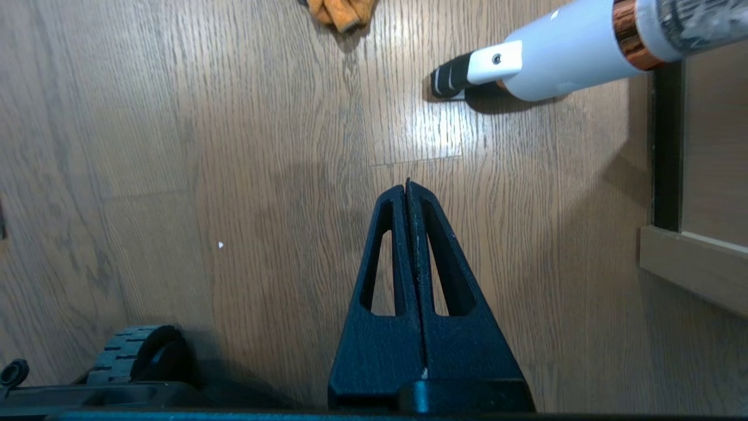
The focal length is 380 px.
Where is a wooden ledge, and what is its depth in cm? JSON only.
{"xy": [689, 264], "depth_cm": 43.1}
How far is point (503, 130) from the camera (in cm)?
50.2
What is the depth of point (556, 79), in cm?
33.9
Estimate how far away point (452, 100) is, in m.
0.50
